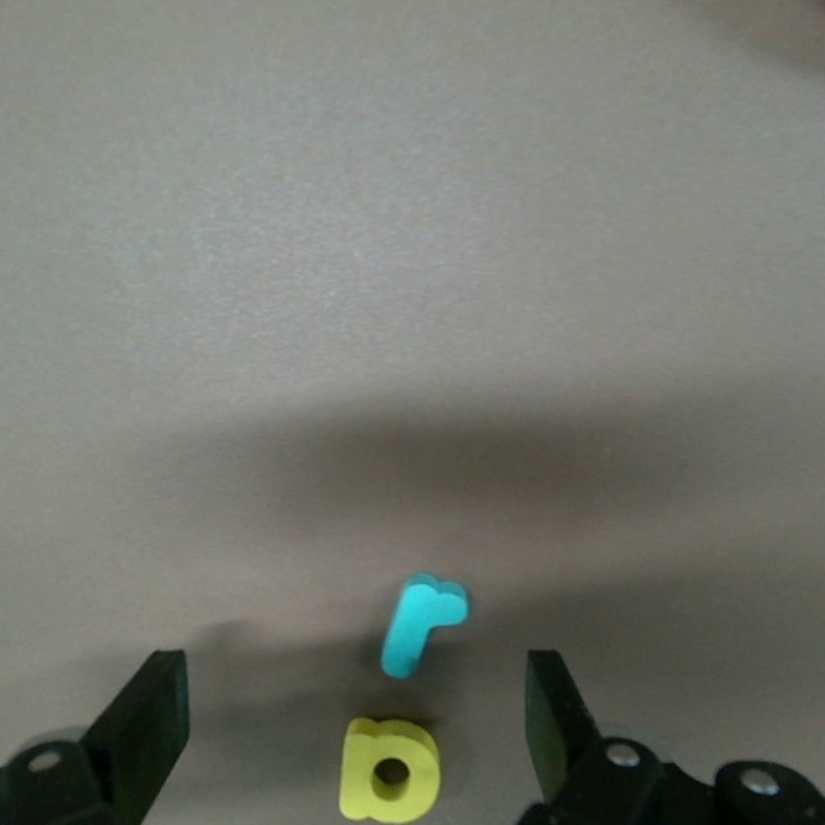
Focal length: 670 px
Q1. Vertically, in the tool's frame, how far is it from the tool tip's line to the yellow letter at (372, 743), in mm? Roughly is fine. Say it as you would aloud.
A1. down: twenty-one millimetres

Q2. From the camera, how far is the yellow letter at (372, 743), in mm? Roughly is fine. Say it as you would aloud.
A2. one hundred sixty-nine millimetres

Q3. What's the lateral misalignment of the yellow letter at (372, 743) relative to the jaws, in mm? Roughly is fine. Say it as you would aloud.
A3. right: three millimetres

